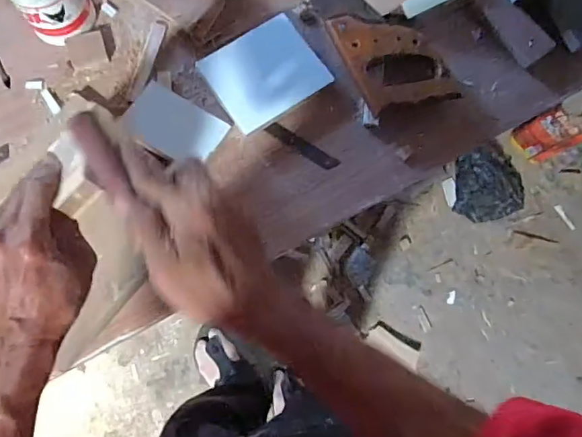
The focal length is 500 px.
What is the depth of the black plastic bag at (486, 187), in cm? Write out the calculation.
Edges: (489, 142), (489, 221)
Actual span ≈ 20.7 cm
Span in pixels = 221 − 142 = 79 px
Distance = focal length × actual span ÷ span in pixels = 500 × 20.7 ÷ 79 = 131.0 cm
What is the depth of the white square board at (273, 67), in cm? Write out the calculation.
Edges: (219, 103), (308, 45)
Actual span ≈ 12.9 cm
Span in pixels = √((308 − 219)² + (103 − 45)²) = 106 px
Distance = focal length × actual span ÷ span in pixels = 500 × 12.9 ÷ 106 = 60.8 cm
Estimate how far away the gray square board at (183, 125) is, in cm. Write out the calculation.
Edges: (131, 103), (213, 151)
Actual span ≈ 11.0 cm
Span in pixels = √((213 − 131)² + (151 − 103)²) = 95 px
Distance = focal length × actual span ÷ span in pixels = 500 × 11.0 ÷ 95 = 57.9 cm
